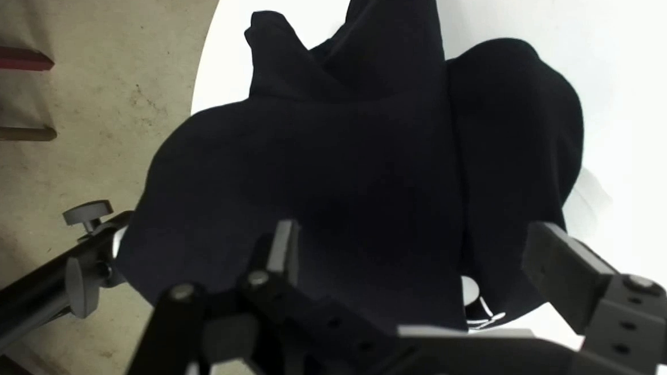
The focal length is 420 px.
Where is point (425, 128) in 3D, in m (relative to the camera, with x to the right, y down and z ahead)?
(0.043, -0.027, 0.194)

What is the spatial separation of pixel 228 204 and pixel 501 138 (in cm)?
12.7

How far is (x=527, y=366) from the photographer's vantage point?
89mm

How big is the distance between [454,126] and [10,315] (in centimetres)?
24.5

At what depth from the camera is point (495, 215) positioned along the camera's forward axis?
0.172 meters

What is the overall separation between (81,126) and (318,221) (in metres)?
1.309

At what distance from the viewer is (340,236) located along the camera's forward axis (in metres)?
0.184

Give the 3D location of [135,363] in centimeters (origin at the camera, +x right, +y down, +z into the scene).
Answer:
(-4.1, 3.6, 8.6)

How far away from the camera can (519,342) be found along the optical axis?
0.315 ft

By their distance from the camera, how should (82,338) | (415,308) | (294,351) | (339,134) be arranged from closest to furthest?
(294,351)
(415,308)
(339,134)
(82,338)

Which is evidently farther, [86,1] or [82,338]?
[82,338]

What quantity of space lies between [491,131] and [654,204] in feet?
1.138

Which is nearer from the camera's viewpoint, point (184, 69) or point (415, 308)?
point (415, 308)

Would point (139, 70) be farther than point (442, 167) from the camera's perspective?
Yes

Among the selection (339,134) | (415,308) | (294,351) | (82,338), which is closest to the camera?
(294,351)

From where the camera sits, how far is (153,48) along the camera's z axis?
114.1cm

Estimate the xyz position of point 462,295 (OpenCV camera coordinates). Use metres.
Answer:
(0.053, 0.045, 0.173)

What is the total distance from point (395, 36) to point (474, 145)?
7.9 cm

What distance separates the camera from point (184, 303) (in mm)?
103

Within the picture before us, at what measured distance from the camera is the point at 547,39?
1.282 feet

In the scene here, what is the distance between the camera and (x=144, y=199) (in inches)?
8.46

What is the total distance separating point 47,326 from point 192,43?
1174 mm

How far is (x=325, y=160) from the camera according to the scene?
0.196 metres
